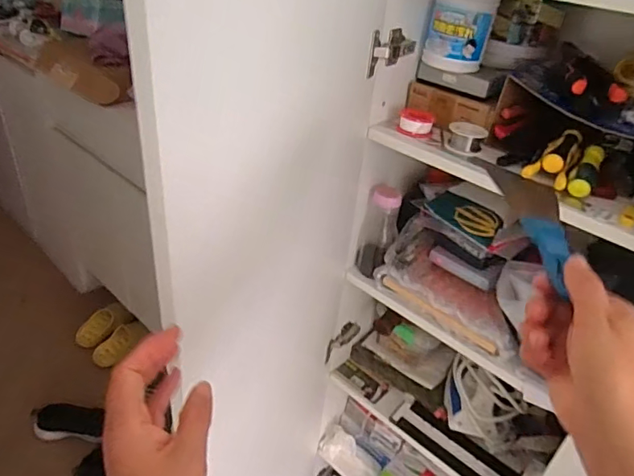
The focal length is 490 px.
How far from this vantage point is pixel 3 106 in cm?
152.9

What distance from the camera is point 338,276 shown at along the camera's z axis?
874 millimetres

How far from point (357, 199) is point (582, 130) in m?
0.340

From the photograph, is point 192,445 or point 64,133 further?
point 64,133

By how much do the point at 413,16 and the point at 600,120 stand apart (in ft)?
0.930

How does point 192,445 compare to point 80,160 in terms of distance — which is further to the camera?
point 80,160

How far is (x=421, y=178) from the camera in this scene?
3.073 ft

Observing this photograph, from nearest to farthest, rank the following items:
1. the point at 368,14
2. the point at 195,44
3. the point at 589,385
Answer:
the point at 589,385
the point at 195,44
the point at 368,14

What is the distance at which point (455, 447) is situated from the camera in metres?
0.929

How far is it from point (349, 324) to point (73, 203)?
41.84 inches

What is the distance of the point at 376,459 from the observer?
1.136 meters

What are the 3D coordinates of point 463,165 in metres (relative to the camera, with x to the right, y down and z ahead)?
(0.209, -0.104, 0.694)

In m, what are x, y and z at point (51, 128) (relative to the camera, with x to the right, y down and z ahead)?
(-0.749, -0.309, 1.374)

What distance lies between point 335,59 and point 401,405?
0.700 m

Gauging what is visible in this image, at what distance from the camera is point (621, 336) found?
0.962 feet

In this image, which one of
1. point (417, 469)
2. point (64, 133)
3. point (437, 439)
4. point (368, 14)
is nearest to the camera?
point (368, 14)

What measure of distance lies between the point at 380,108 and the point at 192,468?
57.7 cm

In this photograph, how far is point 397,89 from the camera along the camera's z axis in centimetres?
74.0

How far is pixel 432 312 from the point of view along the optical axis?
791mm

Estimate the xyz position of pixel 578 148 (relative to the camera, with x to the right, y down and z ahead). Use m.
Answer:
(0.352, -0.121, 0.658)

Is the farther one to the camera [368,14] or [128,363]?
[368,14]

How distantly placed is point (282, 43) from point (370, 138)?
0.281 metres

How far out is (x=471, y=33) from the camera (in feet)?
2.215
